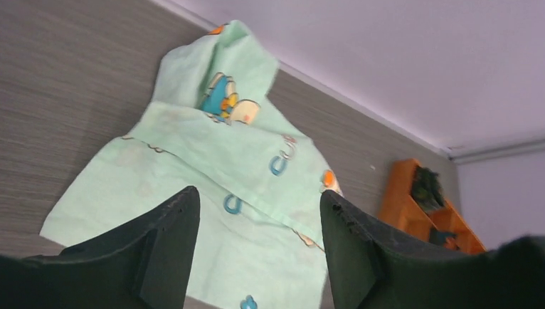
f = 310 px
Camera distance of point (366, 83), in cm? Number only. 56.7
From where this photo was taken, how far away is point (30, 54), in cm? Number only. 28.6
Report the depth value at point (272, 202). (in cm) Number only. 41.0
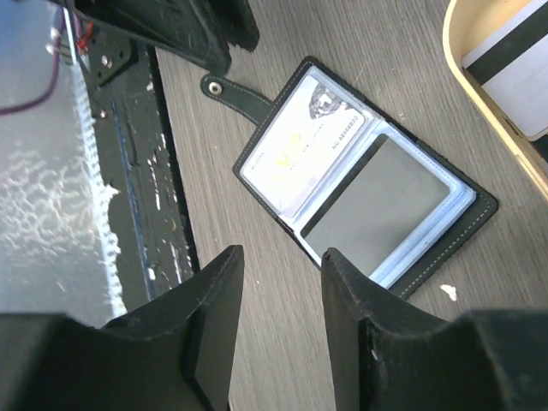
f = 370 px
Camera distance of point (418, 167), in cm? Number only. 20.7
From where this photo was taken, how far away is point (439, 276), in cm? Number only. 20.7
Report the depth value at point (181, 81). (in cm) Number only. 33.4
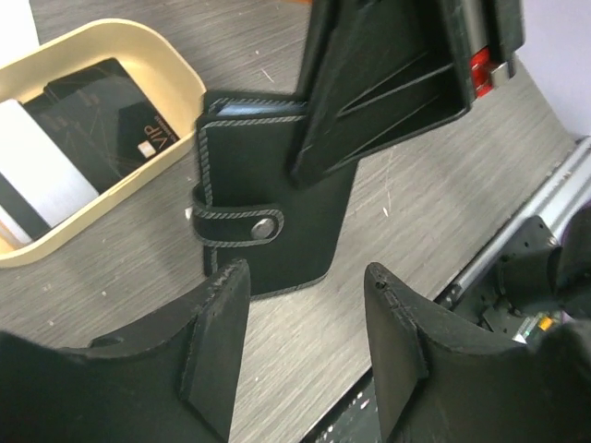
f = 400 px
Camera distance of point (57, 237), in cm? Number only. 24.4
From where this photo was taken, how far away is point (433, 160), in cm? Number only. 43.0
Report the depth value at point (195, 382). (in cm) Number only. 8.1
